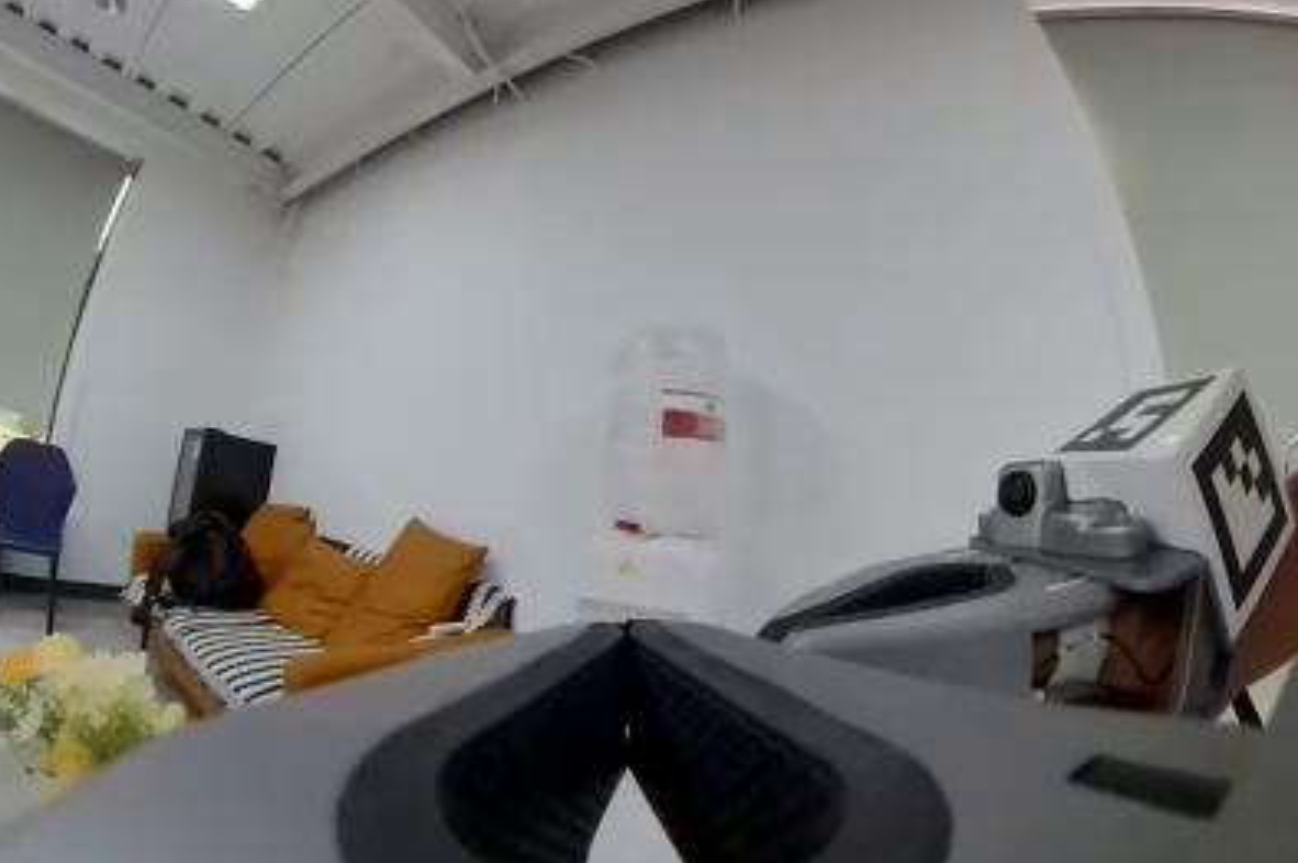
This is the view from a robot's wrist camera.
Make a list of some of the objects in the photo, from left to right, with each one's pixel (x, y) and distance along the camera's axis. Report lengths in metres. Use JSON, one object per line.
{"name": "black backpack", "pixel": [205, 561], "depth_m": 1.441}
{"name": "black speaker", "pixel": [232, 475], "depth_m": 2.180}
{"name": "orange cushion", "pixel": [275, 535], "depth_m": 1.897}
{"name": "orange cushion", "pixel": [321, 584], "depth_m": 1.551}
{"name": "orange cushion", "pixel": [426, 574], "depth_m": 1.406}

